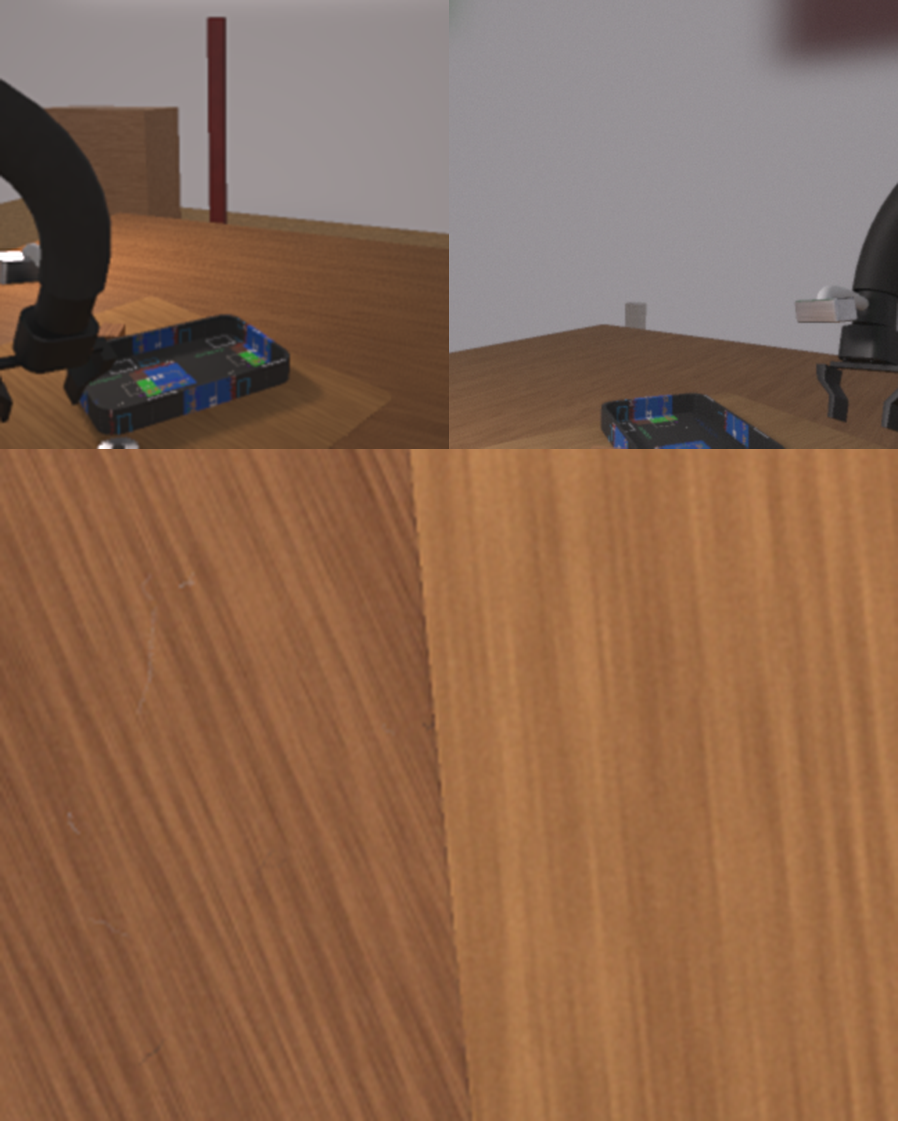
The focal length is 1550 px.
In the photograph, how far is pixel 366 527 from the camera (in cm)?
19.5

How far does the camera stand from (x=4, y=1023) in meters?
0.203

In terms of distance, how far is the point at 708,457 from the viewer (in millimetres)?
184

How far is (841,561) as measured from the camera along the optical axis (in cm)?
17.9

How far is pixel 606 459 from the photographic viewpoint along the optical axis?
0.187 m

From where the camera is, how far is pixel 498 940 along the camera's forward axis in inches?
7.38

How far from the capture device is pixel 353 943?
192 mm
